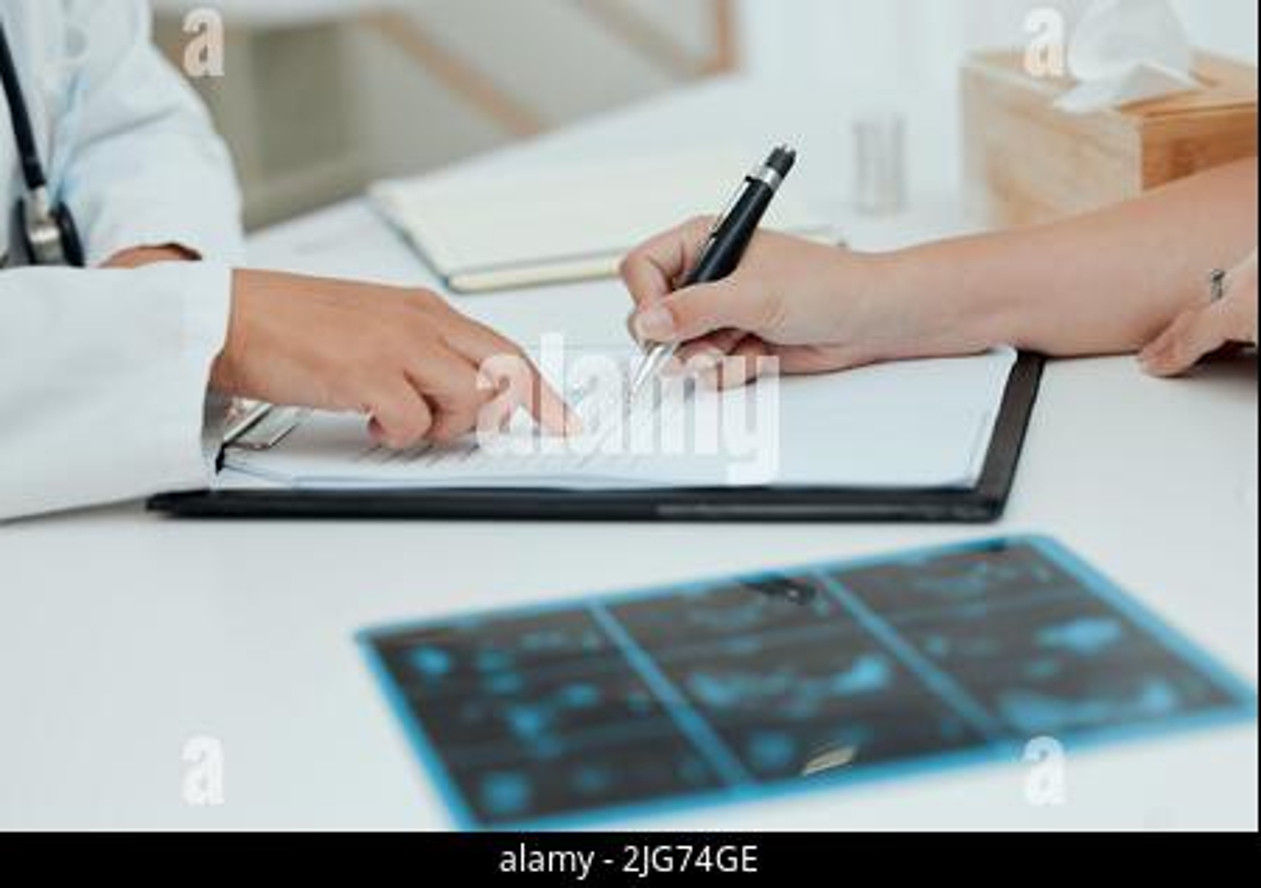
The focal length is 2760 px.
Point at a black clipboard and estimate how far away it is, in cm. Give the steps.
Pixel: (671, 505)
Edge pixels: (149, 505), (1015, 472)
Size in pixels = √((1015 - 149)² + (505 - 472)²) = 867 px
Physical size ≈ 29.7 cm
Distance from the camera = focal length · physical size / size in pixels = 2760 · 29.7 / 867 = 94.5 cm
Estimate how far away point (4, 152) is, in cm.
123.7
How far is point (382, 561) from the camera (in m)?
0.930
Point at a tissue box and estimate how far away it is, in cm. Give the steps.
Pixel: (1091, 147)
Edge pixels: (965, 155), (1256, 121)
Size in pixels = √((1256 - 965)² + (155 - 121)²) = 293 px
Physical size ≈ 12.8 cm
Distance from the camera = focal length · physical size / size in pixels = 2760 · 12.8 / 293 = 120.6 cm
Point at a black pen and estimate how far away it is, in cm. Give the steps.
Pixel: (724, 247)
Edge pixels: (629, 401), (786, 149)
Size in pixels = √((786 - 629)² + (401 - 149)²) = 297 px
Physical size ≈ 11.5 cm
Distance from the camera = focal length · physical size / size in pixels = 2760 · 11.5 / 297 = 106.9 cm
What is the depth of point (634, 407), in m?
1.024
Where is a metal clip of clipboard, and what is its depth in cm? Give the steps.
Pixel: (262, 424)
Edge pixels: (225, 432), (309, 413)
Size in pixels = √((309 - 225)² + (432 - 413)²) = 86 px
Physical size ≈ 3.3 cm
Distance from the camera = focal length · physical size / size in pixels = 2760 · 3.3 / 86 = 105.9 cm
